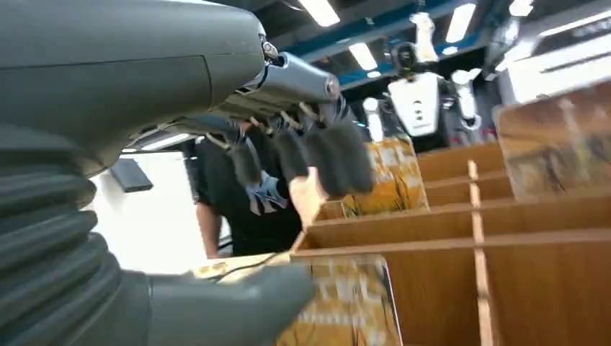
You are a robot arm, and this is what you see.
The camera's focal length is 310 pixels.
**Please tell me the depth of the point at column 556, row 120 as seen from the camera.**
11 centimetres.

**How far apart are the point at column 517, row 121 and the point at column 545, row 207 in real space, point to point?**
3 centimetres.

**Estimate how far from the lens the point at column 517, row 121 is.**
12 centimetres.

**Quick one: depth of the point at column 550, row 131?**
12 centimetres.

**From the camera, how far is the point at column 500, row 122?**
12 centimetres.

